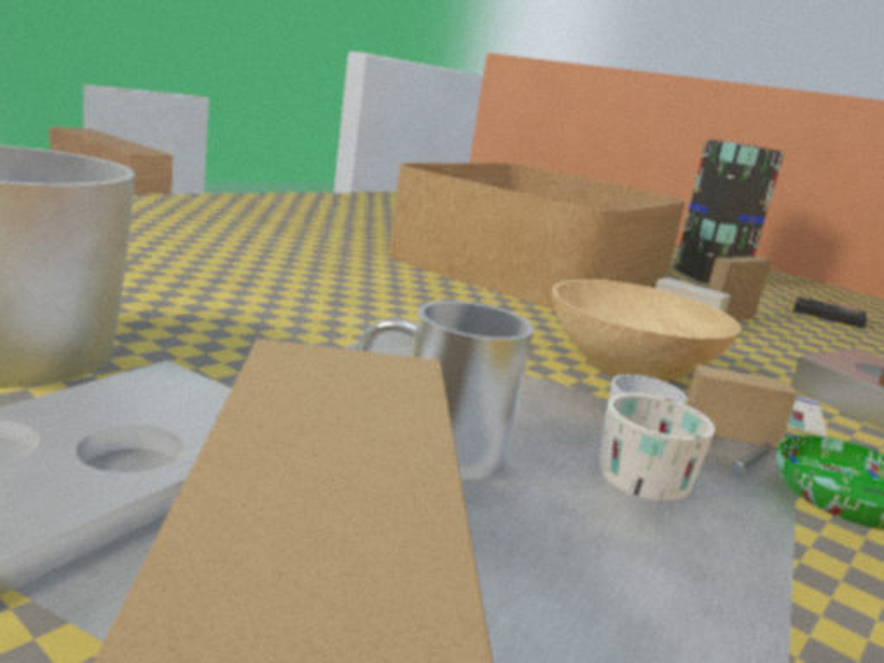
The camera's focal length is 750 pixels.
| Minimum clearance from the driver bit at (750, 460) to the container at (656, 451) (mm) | 42 |
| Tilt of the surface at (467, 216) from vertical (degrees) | 0 |
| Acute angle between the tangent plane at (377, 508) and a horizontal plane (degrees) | 0 |
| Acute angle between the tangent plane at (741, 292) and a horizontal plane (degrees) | 90 |
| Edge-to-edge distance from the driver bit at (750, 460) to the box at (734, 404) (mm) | 8 |
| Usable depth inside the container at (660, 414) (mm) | 37 |
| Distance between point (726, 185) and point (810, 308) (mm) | 204 |
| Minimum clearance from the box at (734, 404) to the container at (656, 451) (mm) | 66 |
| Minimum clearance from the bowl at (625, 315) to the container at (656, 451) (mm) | 101 |
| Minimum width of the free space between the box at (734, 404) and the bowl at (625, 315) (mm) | 27 |
